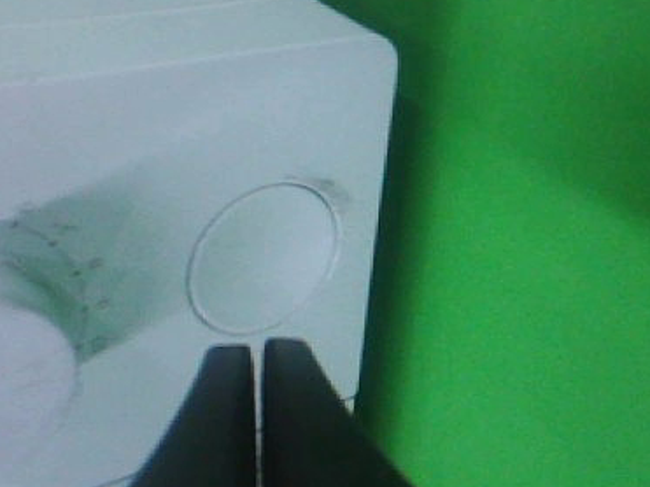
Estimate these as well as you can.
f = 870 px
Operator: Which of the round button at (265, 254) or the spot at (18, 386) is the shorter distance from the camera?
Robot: the spot at (18, 386)
